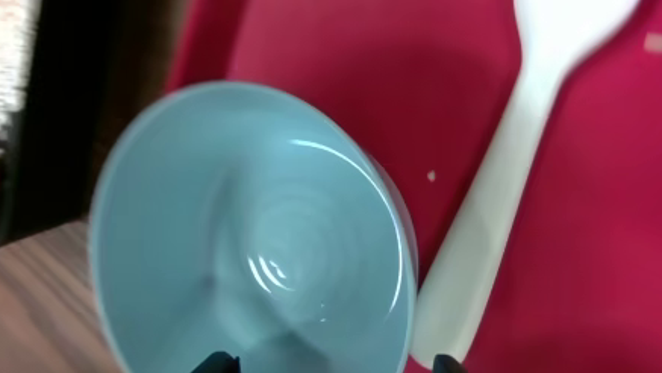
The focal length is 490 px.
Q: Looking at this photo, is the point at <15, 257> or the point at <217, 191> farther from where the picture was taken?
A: The point at <15, 257>
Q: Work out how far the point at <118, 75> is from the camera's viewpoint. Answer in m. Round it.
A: 0.23 m
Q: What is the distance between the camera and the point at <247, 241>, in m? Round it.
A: 0.20 m
